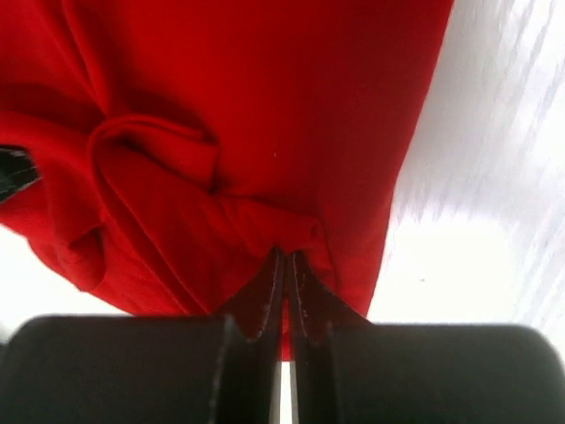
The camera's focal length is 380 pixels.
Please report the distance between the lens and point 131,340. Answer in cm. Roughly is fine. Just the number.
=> 3
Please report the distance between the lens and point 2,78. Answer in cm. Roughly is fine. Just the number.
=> 17
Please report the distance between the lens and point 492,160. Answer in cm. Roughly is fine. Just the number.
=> 14
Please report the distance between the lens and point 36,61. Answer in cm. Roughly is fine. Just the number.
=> 16
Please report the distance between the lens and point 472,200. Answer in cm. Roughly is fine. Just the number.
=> 15
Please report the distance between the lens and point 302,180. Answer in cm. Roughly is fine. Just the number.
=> 15
